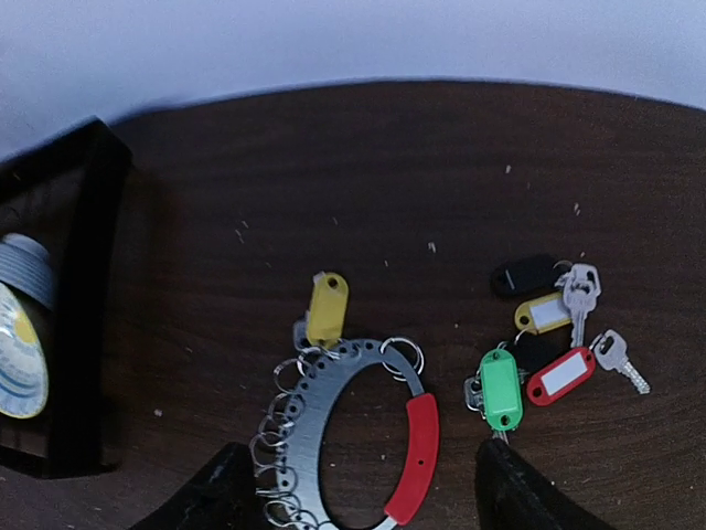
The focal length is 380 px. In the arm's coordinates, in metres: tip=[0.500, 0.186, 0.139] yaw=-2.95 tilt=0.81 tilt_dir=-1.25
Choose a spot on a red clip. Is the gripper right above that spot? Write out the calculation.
Red clip: at (575, 367)
Going straight down, the gripper lands at: (392, 434)
Error right in the picture ≈ 0.116 m
Error up in the picture ≈ 0.030 m
Picture right, in the arm's axes = (cos(yaw), sin(yaw)) = (cos(-2.95), sin(-2.95)) = (-0.982, -0.190)
Picture up, in the arm's axes = (-sin(yaw), cos(yaw)) = (0.190, -0.982)
Move = error right × picture right + error up × picture up = 0.116 × (-0.982, -0.190) + 0.030 × (0.190, -0.982) = (-0.108, -0.052) m
New position = tip + move = (0.500, 0.186) + (-0.108, -0.052) = (0.392, 0.134) m
Length of the move = √((-0.108)² + (-0.052)²) = 0.120 m
Lined up (within 0.02 m)? 0.120 ≥ 0.02, so no
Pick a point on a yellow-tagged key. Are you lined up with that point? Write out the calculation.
Yellow-tagged key: at (329, 297)
Going straight down, the gripper lands at: (392, 434)
Error right in the picture ≈ -0.035 m
Error up in the picture ≈ 0.085 m
Picture right, in the arm's axes = (cos(yaw), sin(yaw)) = (cos(-2.95), sin(-2.95)) = (-0.982, -0.190)
Picture up, in the arm's axes = (-sin(yaw), cos(yaw)) = (0.190, -0.982)
Move = error right × picture right + error up × picture up = -0.035 × (-0.982, -0.190) + 0.085 × (0.190, -0.982) = (0.051, -0.077) m
New position = tip + move = (0.500, 0.186) + (0.051, -0.077) = (0.551, 0.109) m
Length of the move = √(0.051² + (-0.077)²) = 0.092 m
Lined up (within 0.02 m)? 0.092 ≥ 0.02, so no
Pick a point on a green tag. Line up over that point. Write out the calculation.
Green tag: at (499, 369)
Going straight down, the gripper lands at: (392, 434)
Error right in the picture ≈ 0.065 m
Error up in the picture ≈ 0.034 m
Picture right, in the arm's axes = (cos(yaw), sin(yaw)) = (cos(-2.95), sin(-2.95)) = (-0.982, -0.190)
Picture up, in the arm's axes = (-sin(yaw), cos(yaw)) = (0.190, -0.982)
Move = error right × picture right + error up × picture up = 0.065 × (-0.982, -0.190) + 0.034 × (0.190, -0.982) = (-0.057, -0.046) m
New position = tip + move = (0.500, 0.186) + (-0.057, -0.046) = (0.443, 0.140) m
Length of the move = √((-0.057)² + (-0.046)²) = 0.073 m
Lined up before moving (within 0.02 m)? 0.073 ≥ 0.02, so no
